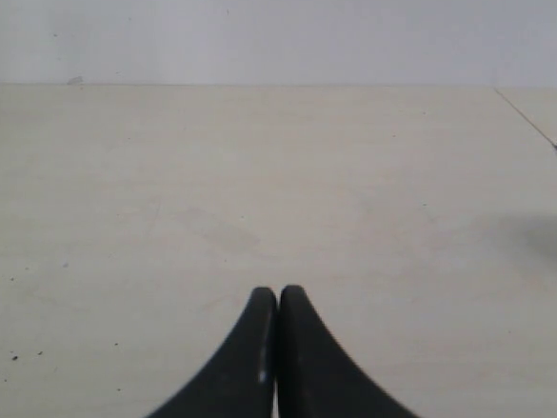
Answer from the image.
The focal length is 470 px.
How far is point <30, 111> from point <389, 206>? Report lengths in inches. Just the number.
=> 17.7
Calculate the distance from point <452, 45> to point <463, 217>. Report lengths in inches. Just the number.
=> 13.1
Find the depth of point <49, 90>. Report lengths in inches. Just the number.
=> 25.3
Guess how far point <389, 206> is from the lens. Report lengths in inches. Just the number.
=> 17.4
